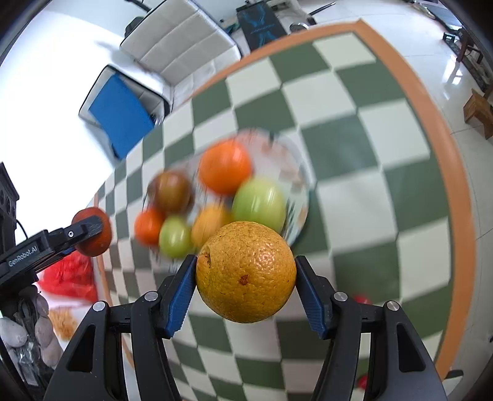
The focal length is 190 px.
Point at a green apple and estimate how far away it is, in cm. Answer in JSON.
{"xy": [259, 201], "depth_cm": 16.6}
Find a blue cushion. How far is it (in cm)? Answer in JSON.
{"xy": [117, 109], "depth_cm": 68.9}
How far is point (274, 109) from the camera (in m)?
0.222
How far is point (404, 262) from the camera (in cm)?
14.3
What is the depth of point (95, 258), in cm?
52.7
